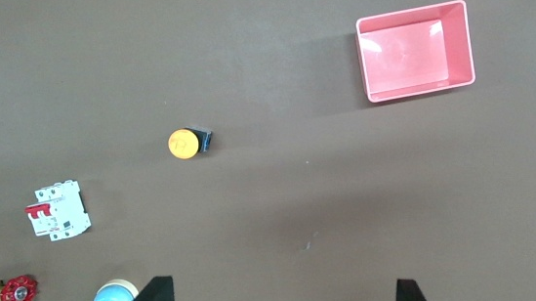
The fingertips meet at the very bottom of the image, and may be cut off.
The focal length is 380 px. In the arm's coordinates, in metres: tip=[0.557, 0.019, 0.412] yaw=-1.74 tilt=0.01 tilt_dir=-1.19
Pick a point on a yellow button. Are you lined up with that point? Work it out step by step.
Yellow button: at (182, 142)
Going straight down, the gripper lands at: (302, 159)
Error right in the picture: about -0.156 m
Error up in the picture: about 0.037 m
Picture right, in the arm's axes = (cos(yaw), sin(yaw)) = (cos(-1.74), sin(-1.74)) = (-0.168, -0.986)
Picture up, in the arm's axes = (-sin(yaw), cos(yaw)) = (0.986, -0.168)
Move = error right * picture right + error up * picture up = -0.156 * (-0.168, -0.986) + 0.037 * (0.986, -0.168) = (0.063, 0.148) m
Goal = tip + move = (0.557, 0.019) + (0.063, 0.148) = (0.620, 0.167) m
Distance to move = sqrt(0.063^2 + 0.148^2) = 0.161 m
Lined up (within 0.02 m)? 0.161 >= 0.02, so no
